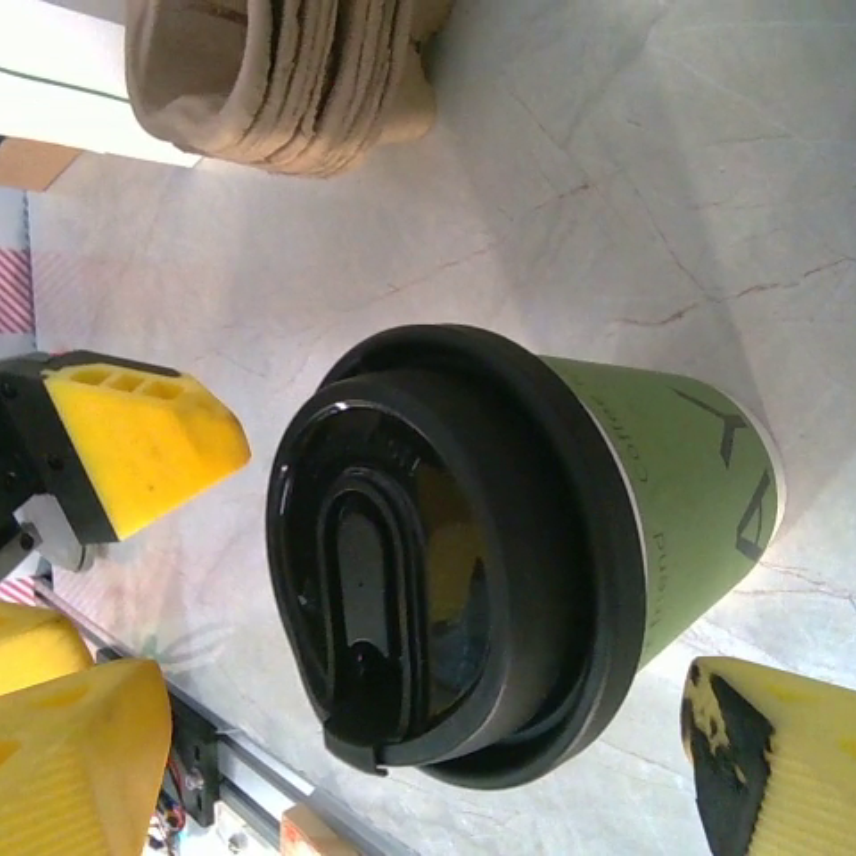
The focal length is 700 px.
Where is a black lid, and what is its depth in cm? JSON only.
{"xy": [434, 530], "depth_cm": 11.7}
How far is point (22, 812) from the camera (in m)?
0.062
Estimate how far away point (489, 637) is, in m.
0.108
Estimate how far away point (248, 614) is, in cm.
41.3
